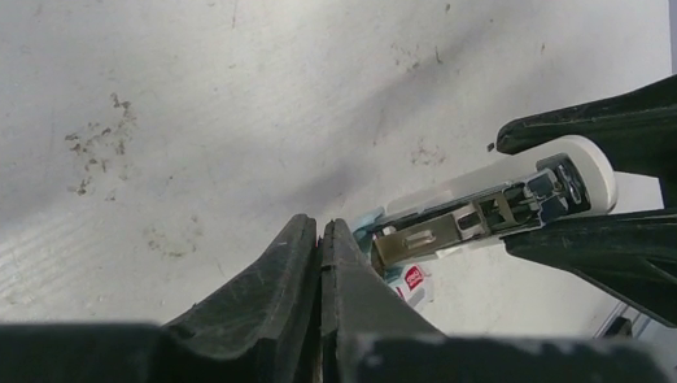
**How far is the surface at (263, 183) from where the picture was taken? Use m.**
0.252

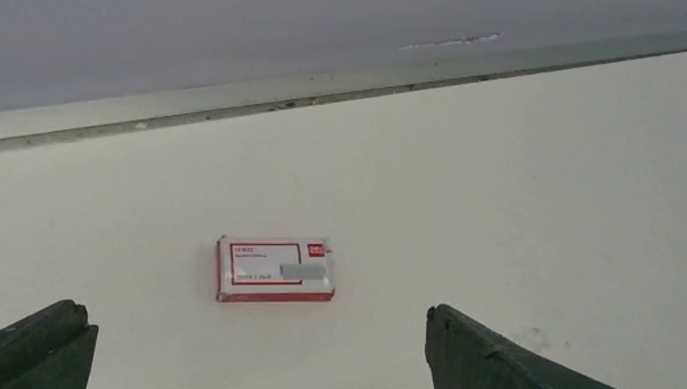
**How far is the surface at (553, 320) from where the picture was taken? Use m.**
0.411

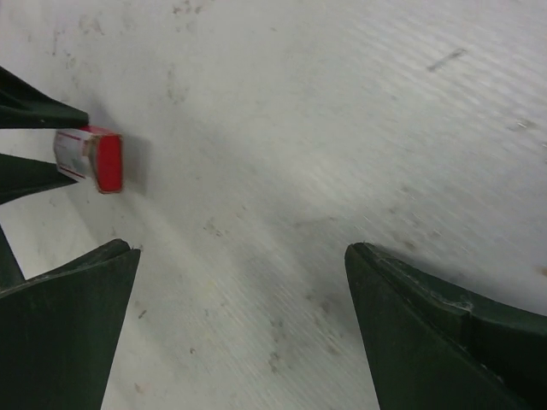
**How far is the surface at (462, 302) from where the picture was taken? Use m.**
0.087

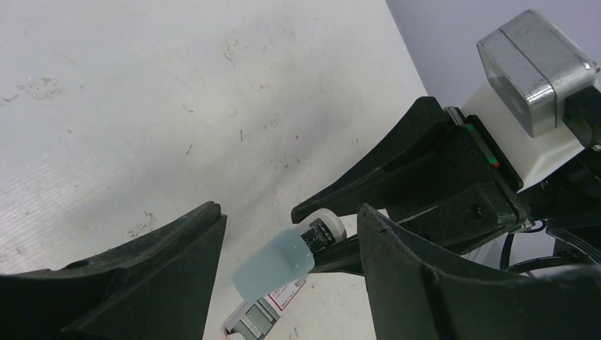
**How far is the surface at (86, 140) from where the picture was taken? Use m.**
0.259

